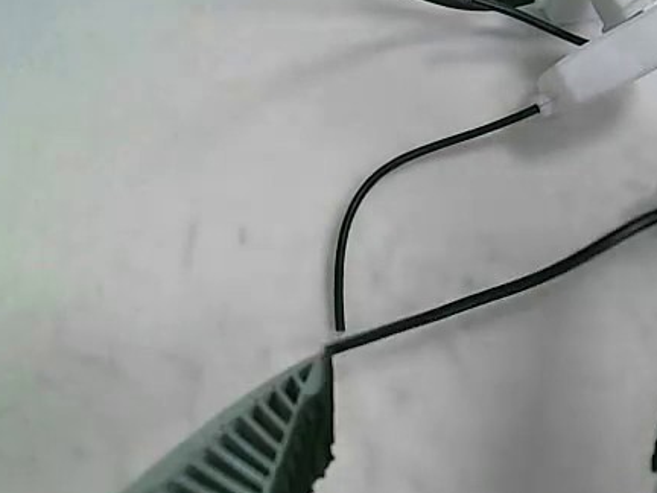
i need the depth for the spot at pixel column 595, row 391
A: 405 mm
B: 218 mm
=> B: 218 mm
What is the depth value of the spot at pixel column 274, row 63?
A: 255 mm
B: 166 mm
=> A: 255 mm
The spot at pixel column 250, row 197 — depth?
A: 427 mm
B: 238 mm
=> B: 238 mm
